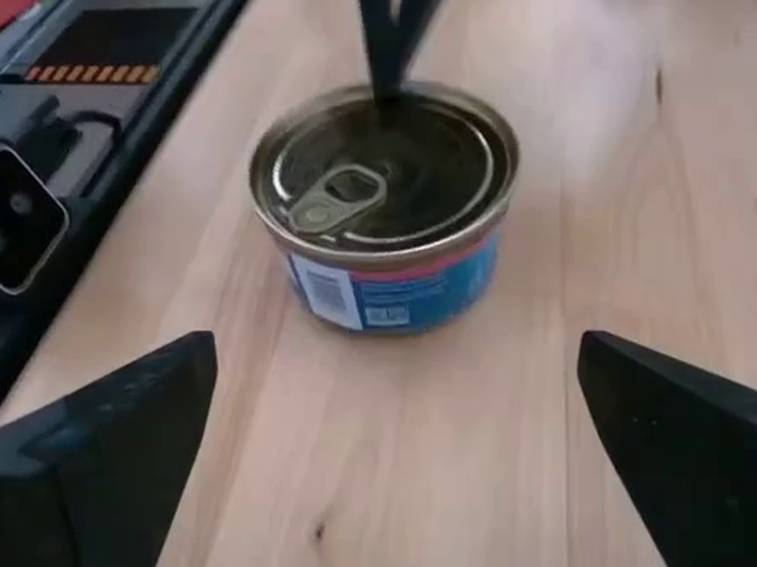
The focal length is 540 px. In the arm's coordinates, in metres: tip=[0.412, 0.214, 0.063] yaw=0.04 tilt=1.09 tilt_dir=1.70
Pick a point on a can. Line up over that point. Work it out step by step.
Can: pixel (382, 181)
Going straight down, the gripper lands at: (422, 477)
Error right in the image ≈ -0.003 m
Error up in the image ≈ 0.072 m
Image right, in the arm's axes = (cos(yaw), sin(yaw)) = (cos(0.04), sin(0.04)) = (0.999, 0.040)
Image up, in the arm's axes = (-sin(yaw), cos(yaw)) = (-0.040, 0.999)
Move = error right × image right + error up × image up = -0.003 × (0.999, 0.040) + 0.072 × (-0.040, 0.999) = (-0.006, 0.072) m
New position = tip + move = (0.412, 0.214) + (-0.006, 0.072) = (0.406, 0.286) m
Length of the move = √((-0.006)² + 0.072²) = 0.072 m
Lined up before the move (within 0.02 m)? 0.072 ≥ 0.02, so no
